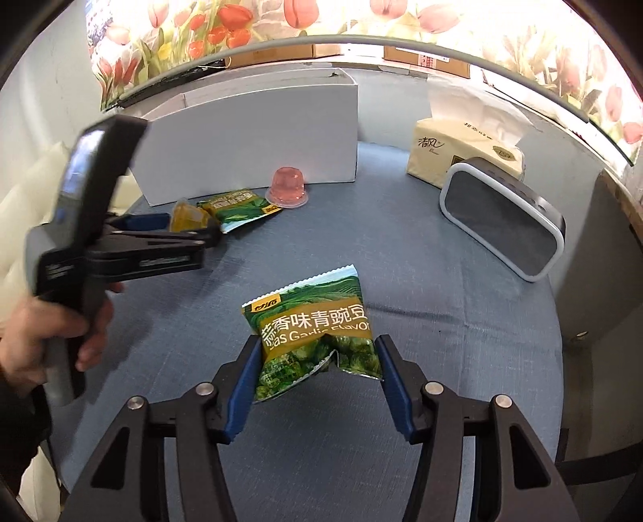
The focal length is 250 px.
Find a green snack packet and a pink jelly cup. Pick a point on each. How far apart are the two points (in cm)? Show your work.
Green snack packet: at (311, 323), depth ~ 11.2 cm
Pink jelly cup: at (286, 192), depth ~ 24.9 cm
Gap in the image plane ~ 11.4 cm
Depth gap = 24.9 - 11.2 = 13.7 cm
Distance = sqrt(gap in the image plane**2 + depth gap**2) = sqrt(11.4**2 + 13.7**2) = 17.8 cm
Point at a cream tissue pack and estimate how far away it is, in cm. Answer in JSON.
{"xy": [472, 124], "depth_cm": 20.6}
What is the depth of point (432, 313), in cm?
17.6
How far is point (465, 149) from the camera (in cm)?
20.7
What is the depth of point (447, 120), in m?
0.22
